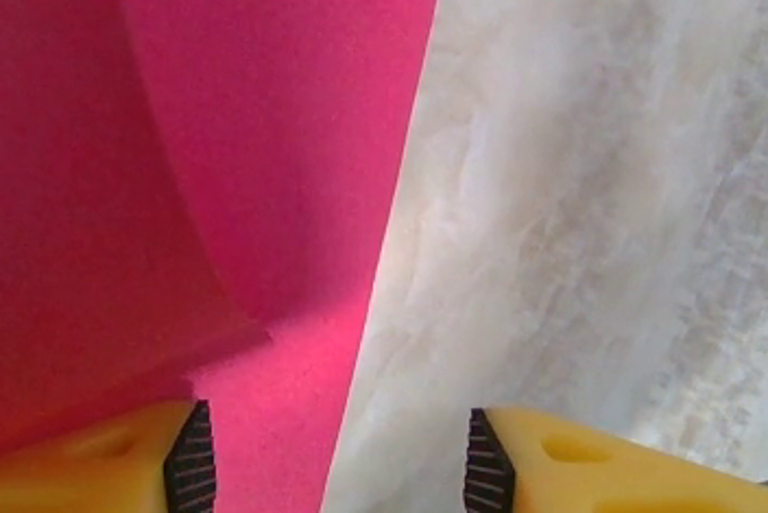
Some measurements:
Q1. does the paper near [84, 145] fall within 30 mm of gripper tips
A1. no

